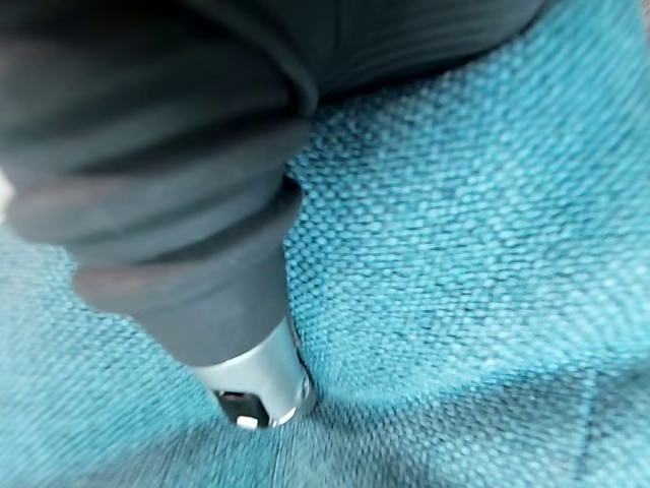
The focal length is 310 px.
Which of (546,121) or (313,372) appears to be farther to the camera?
(313,372)

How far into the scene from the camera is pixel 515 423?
0.268 ft

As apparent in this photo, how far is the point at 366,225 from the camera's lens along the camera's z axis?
0.083 meters

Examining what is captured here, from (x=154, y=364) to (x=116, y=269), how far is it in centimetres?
5.1

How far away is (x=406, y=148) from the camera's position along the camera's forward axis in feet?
0.256

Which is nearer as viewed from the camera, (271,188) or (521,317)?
(271,188)

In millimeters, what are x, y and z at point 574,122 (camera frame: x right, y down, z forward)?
(61, -32, 72)

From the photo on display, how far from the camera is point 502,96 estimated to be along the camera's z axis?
7.4cm

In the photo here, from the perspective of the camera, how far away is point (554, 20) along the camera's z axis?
0.289 ft

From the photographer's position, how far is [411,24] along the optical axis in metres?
0.063

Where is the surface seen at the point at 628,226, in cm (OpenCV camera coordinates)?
(7.8, -0.8, 7.5)

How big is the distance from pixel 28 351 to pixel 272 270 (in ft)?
0.264

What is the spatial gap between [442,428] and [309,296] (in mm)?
51

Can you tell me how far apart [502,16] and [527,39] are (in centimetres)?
1.6

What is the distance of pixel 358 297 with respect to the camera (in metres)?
0.085

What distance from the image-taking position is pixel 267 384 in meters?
0.083

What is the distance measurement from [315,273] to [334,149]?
35 mm

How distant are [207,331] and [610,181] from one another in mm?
103

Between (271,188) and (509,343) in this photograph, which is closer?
(271,188)

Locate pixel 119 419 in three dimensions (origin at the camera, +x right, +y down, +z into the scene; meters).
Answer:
(-0.059, 0.049, 0.091)

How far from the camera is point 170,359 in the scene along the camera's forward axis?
9.4 centimetres
